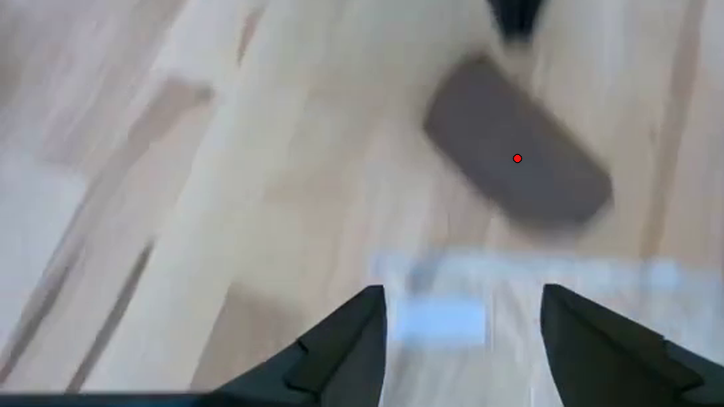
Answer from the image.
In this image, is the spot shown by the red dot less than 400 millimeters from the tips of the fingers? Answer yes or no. Yes
